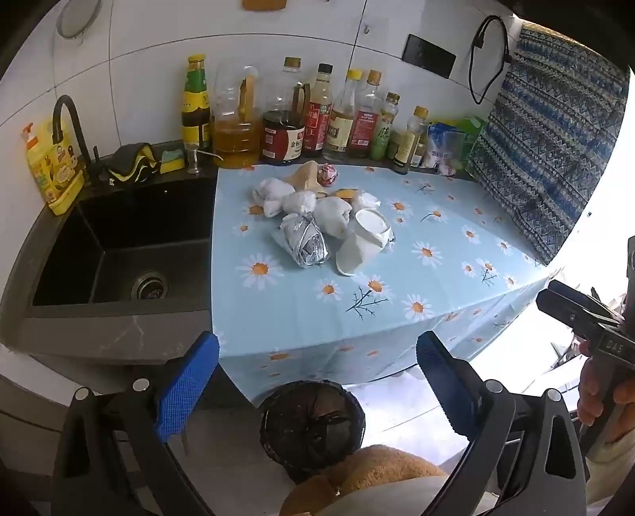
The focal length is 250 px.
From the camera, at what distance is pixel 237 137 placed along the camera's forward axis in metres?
0.467

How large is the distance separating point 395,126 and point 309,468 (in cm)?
93.5

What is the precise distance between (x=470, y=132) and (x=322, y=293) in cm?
76.4

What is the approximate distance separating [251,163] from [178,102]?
0.261m

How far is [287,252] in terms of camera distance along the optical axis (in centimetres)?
38.6

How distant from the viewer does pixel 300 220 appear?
1.161 feet

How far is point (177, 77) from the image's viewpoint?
0.390 metres

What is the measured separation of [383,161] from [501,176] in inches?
17.22

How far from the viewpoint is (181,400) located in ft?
0.226

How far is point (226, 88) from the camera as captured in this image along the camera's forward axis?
40.1 centimetres

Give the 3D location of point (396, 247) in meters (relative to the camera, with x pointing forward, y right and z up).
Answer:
(0.436, 0.144, 0.019)

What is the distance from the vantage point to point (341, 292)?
1.163ft

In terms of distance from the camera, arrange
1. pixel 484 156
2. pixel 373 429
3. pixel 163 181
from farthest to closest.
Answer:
pixel 373 429 > pixel 484 156 > pixel 163 181

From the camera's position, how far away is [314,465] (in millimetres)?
440

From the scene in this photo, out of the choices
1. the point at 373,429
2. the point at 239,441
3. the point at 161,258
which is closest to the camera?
the point at 161,258

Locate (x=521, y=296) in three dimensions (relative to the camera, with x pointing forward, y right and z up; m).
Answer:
(0.540, 0.605, -0.110)

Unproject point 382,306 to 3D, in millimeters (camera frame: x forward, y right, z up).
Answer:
(350, 96, -71)

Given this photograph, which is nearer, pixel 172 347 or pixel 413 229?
pixel 172 347

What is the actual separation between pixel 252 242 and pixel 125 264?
0.435 meters

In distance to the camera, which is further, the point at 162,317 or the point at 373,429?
the point at 373,429

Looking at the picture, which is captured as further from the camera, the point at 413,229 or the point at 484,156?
the point at 484,156

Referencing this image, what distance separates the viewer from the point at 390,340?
38.6 centimetres

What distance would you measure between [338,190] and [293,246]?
0.206 m
